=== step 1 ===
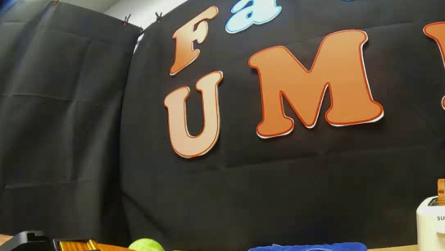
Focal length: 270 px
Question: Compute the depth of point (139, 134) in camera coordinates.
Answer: 1268 millimetres

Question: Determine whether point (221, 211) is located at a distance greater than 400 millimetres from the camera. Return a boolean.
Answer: True

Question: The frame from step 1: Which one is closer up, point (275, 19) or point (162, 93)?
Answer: Point (275, 19)

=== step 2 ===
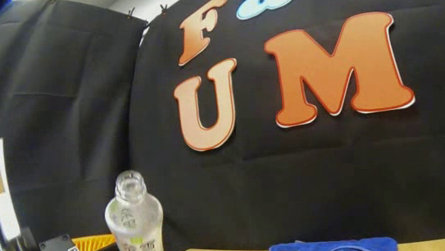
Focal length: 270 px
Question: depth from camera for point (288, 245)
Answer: 649 millimetres

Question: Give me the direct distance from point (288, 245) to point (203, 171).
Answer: 418 millimetres

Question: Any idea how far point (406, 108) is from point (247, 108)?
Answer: 466 millimetres

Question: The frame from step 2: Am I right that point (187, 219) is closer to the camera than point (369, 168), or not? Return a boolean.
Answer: False

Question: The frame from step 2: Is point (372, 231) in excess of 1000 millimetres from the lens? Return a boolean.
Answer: False

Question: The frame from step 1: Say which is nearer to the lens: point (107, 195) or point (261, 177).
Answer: Point (261, 177)

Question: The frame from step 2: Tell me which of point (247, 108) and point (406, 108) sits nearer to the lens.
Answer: Point (406, 108)

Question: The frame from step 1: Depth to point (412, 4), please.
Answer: 564 millimetres

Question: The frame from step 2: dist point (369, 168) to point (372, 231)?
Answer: 194 millimetres

